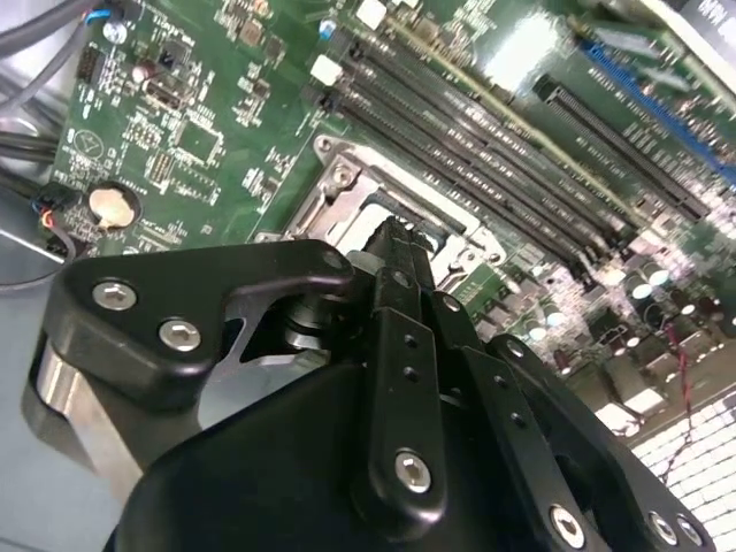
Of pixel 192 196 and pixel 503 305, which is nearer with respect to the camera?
pixel 192 196

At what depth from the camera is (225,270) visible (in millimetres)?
88

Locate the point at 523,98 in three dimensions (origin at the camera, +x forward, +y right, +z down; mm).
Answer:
(175, 61, -68)

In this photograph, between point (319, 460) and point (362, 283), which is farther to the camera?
point (362, 283)

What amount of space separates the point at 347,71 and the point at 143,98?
0.279 feet

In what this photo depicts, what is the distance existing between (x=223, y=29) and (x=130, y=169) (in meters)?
0.076

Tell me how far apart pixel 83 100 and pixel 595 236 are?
0.225 metres

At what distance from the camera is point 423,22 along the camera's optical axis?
161mm

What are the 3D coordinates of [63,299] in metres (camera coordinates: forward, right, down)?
(0.066, -0.044, 0.004)

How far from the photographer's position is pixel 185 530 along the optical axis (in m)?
0.050

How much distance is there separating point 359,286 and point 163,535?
0.247 feet

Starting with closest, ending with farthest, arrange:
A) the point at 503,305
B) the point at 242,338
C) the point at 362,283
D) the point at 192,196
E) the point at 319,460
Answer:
the point at 319,460 → the point at 242,338 → the point at 362,283 → the point at 192,196 → the point at 503,305

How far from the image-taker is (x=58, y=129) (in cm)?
20.3

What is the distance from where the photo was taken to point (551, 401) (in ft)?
0.332

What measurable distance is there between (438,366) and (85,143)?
0.181m

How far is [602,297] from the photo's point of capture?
22.6 cm

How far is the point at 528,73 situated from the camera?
6.67 inches

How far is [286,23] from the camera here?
0.540ft

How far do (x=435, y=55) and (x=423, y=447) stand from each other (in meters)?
0.142

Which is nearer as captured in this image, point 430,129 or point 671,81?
point 671,81

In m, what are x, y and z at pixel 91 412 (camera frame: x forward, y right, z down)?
(0.067, -0.041, 0.021)

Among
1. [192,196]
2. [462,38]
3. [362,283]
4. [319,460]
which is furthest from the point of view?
[192,196]

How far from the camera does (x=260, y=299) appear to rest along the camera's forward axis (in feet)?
0.302
